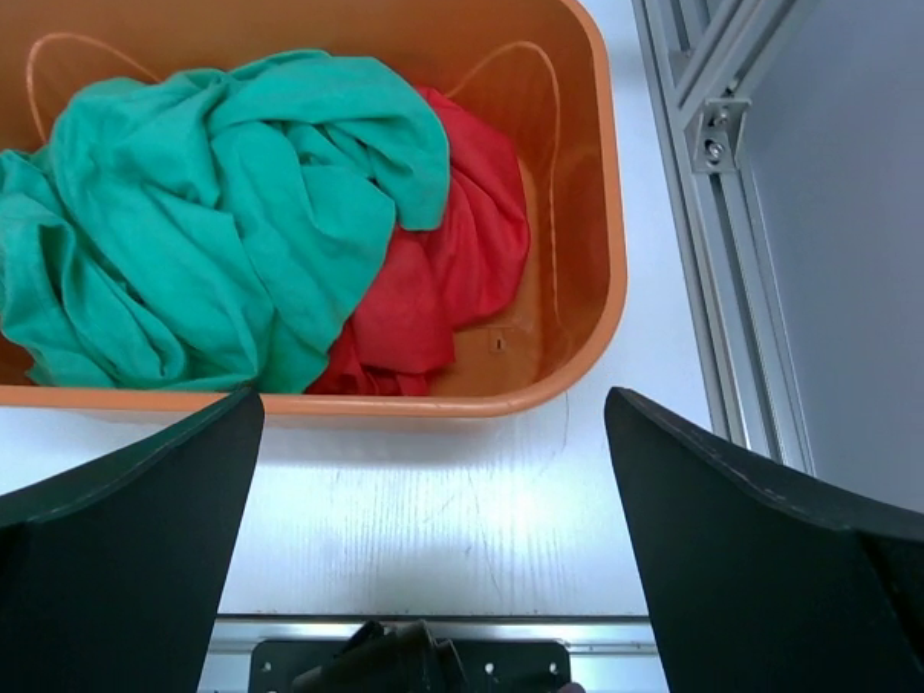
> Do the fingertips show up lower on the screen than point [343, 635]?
no
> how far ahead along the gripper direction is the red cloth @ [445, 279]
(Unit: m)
around 0.192 meters
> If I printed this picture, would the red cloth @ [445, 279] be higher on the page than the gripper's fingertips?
yes
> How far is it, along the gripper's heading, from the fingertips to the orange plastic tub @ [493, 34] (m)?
around 0.318 meters
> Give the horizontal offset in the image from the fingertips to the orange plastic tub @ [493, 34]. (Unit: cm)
3.9 centimeters to the right
